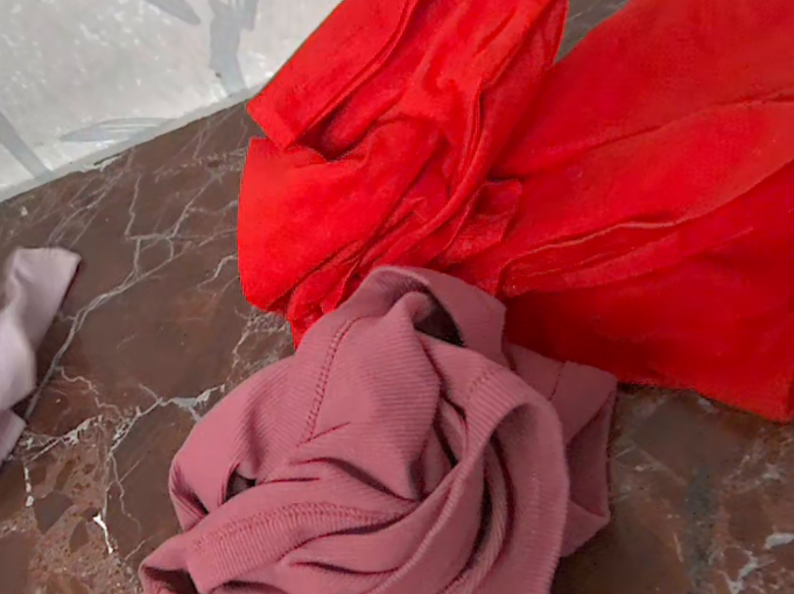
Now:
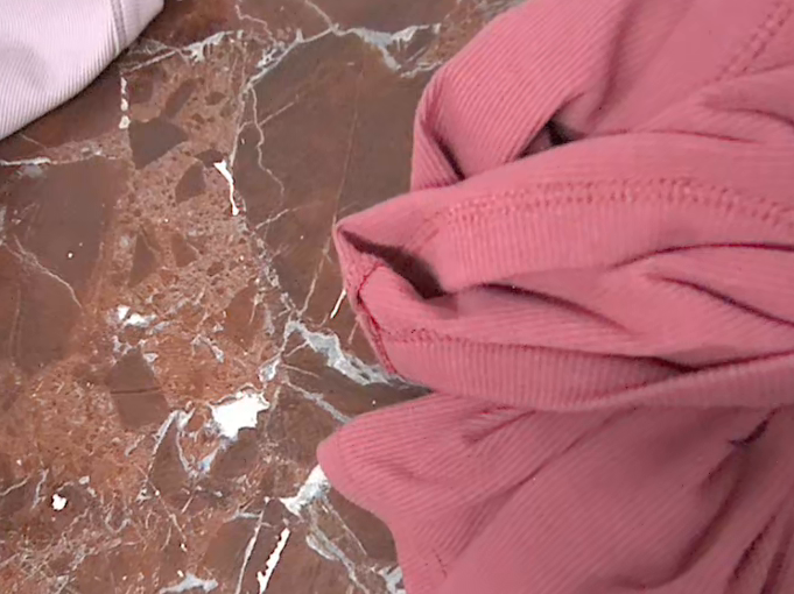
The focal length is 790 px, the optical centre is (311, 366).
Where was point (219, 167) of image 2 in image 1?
[96, 519]
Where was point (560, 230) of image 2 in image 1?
[241, 548]
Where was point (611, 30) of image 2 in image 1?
[244, 425]
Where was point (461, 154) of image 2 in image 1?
[202, 501]
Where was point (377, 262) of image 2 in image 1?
[160, 586]
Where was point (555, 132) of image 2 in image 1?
[242, 481]
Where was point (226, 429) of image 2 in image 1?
out of view
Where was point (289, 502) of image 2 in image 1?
out of view
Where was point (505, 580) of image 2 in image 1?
out of view
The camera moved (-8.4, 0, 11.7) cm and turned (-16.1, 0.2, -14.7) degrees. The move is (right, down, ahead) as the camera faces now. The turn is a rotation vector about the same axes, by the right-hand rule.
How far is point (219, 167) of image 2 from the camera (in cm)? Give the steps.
Match in image 1: (96, 519)
Lens distortion: small, but non-square pixels can throw off triangulation
Depth ≈ 32.1 cm
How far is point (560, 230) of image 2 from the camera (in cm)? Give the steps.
Match in image 1: (241, 548)
Lens distortion: small, but non-square pixels can throw off triangulation
Depth ≈ 17.0 cm
